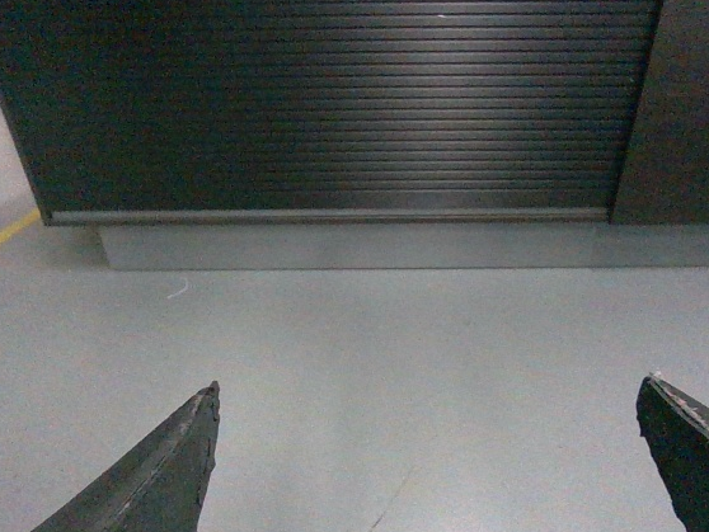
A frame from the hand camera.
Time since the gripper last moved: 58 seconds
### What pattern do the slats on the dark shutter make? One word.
stripes

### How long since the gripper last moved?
58 seconds

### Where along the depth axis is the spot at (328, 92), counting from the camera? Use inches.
In this image, the depth of the spot at (328, 92) is roughly 41.9 in.

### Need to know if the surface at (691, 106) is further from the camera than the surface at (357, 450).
Yes.

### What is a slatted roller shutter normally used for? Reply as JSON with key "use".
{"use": "closing off an opening"}

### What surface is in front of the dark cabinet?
a plain grey floor

